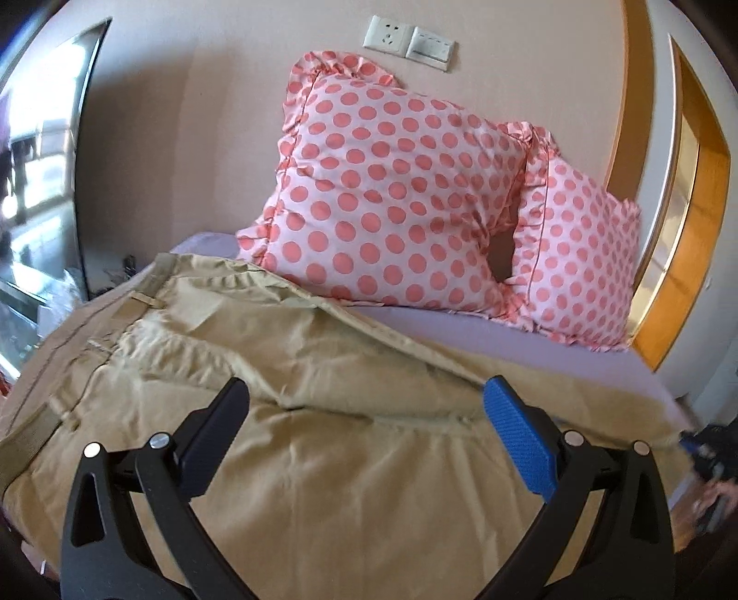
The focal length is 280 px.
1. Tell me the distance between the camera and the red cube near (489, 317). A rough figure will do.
I can't tell, because I don't see any red cube.
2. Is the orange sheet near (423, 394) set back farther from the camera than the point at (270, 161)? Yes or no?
This image doesn't seem to have an orange sheet in it.
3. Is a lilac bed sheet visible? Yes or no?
Yes
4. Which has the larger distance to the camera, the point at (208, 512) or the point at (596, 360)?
My answer is the point at (596, 360).
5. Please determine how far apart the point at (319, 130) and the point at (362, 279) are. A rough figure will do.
My estimate is 25 cm.
